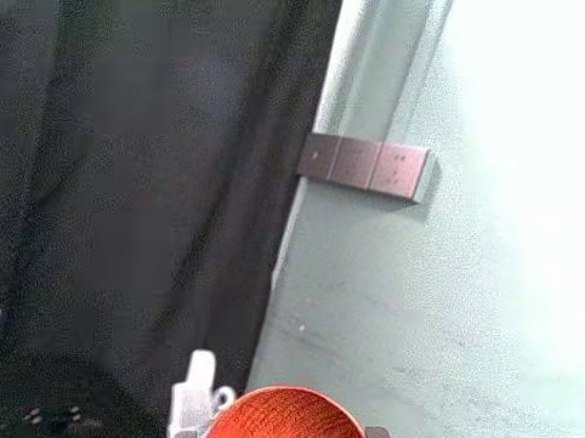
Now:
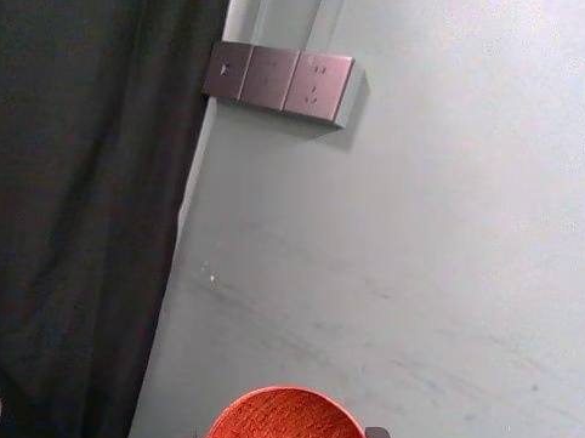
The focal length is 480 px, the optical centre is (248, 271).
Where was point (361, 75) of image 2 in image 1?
[434, 163]
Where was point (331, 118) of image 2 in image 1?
[410, 196]
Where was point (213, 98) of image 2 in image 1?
[304, 178]
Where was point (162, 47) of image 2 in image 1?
[266, 139]
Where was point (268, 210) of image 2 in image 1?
[353, 270]
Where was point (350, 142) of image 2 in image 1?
[425, 215]
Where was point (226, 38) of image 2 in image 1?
[316, 130]
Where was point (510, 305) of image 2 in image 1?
[573, 351]
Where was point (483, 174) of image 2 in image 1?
[543, 242]
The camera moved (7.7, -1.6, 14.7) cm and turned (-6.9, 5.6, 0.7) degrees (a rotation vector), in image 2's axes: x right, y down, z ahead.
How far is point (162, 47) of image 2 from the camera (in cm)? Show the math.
In image 1: (266, 139)
Lens distortion: small
With the camera's turn undone = (266, 139) rotated by (6.9, -5.6, -0.7) degrees = (217, 74)
Parallax in x = 217 - 162 = 55 px
Pixels from centre = 217 - 248 = -31 px
Depth = (focal length * move right - pixels from centre * move ahead) / parallax = (480 * 7.7 - (-31) * 14.7) / 55 = (3696 - (-455.7)) / 55 = 4151.7 / 55 = 75.5 cm
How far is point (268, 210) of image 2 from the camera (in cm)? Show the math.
In image 1: (353, 270)
Lens distortion: small
With the camera's turn undone = (353, 270) rotated by (6.9, -5.6, -0.7) degrees = (305, 211)
Parallax in x = 305 - 268 = 37 px
Pixels from centre = 305 - 248 = 57 px
Depth = (focal length * move right - pixels from centre * move ahead) / parallax = (480 * 7.7 - 57 * 14.7) / 37 = (3696 - 837.9) / 37 = 2858.1 / 37 = 77.2 cm
